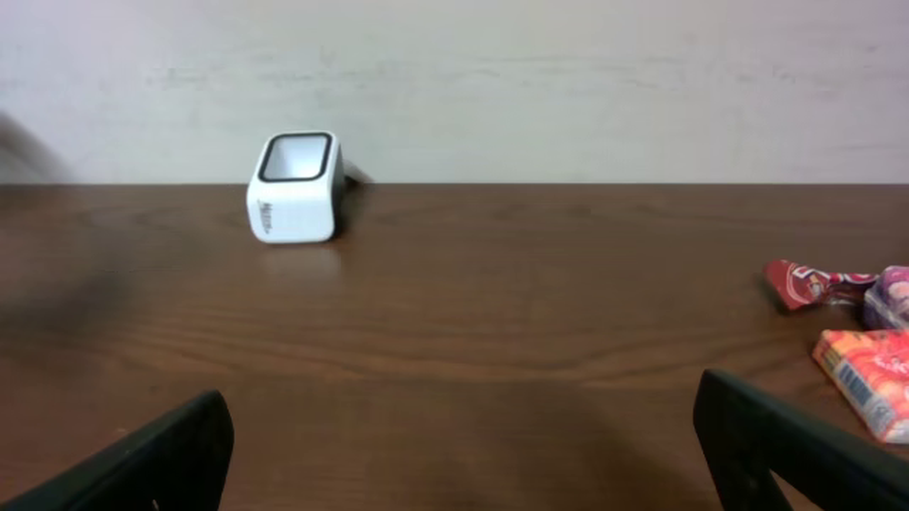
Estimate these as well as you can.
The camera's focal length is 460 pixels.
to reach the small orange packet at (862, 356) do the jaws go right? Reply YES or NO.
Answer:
YES.
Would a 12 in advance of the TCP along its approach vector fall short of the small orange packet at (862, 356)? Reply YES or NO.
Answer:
NO.
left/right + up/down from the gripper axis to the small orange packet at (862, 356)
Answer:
Right: 10.2 in, then down: 4.3 in.
